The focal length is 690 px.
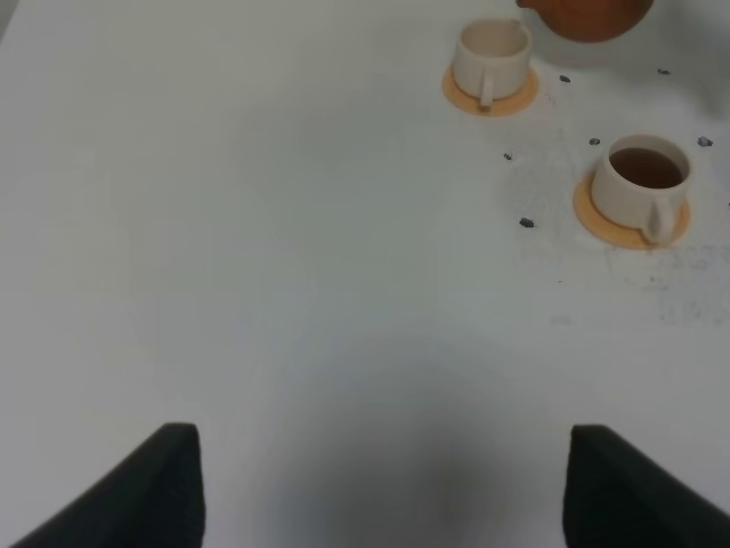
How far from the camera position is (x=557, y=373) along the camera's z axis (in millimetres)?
384

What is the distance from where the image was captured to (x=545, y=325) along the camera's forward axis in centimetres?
40.2

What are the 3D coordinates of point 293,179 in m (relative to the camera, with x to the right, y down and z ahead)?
(-0.053, -0.067, 0.471)

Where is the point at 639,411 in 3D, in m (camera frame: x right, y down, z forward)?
(0.143, 0.071, 0.371)

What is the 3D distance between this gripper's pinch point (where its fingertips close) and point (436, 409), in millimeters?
254

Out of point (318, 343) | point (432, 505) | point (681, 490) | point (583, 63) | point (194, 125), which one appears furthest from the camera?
point (583, 63)

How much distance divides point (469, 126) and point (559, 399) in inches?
8.56

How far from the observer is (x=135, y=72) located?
0.535 meters

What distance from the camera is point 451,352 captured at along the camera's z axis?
1.287ft

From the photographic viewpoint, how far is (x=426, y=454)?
1.173 feet

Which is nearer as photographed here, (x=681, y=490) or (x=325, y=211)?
(x=681, y=490)

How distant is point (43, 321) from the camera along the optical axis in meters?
0.406

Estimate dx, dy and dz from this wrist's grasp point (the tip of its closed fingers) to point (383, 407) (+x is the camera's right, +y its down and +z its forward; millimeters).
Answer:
(3, 39, 249)

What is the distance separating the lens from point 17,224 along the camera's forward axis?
44.8 cm

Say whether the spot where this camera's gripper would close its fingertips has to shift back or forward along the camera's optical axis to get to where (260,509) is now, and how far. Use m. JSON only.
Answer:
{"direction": "forward", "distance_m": 0.218}

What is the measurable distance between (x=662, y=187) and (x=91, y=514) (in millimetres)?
412

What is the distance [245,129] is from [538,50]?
9.44 inches

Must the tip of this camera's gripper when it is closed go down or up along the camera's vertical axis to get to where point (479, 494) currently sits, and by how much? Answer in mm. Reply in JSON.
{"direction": "down", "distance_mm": 77}

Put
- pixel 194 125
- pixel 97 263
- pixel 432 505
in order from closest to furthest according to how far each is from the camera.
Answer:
pixel 432 505 < pixel 97 263 < pixel 194 125

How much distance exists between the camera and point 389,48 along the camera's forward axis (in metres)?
0.553

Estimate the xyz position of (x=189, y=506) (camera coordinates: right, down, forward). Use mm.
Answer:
(-29, 37, 113)

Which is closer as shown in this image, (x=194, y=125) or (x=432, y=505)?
(x=432, y=505)

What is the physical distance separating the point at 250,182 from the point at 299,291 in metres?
0.098

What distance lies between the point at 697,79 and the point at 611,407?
0.294 metres

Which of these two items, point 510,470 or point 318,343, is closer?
point 510,470

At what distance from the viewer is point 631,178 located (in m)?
0.435

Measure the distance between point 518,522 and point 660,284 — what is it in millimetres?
174
